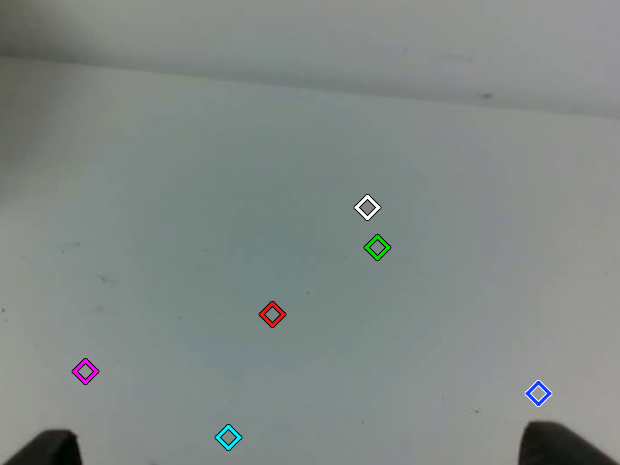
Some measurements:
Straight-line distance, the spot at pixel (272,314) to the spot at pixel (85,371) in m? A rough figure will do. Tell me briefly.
Best guess: 0.09 meters.
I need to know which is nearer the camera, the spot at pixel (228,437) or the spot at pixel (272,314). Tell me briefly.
The nearer one is the spot at pixel (228,437).
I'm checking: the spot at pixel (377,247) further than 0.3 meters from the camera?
Yep.
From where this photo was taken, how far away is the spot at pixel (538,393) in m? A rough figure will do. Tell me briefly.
Approximately 0.35 meters.
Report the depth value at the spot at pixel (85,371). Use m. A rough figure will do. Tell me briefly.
Around 0.33 meters.
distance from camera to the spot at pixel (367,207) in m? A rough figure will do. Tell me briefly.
Maybe 0.46 meters.
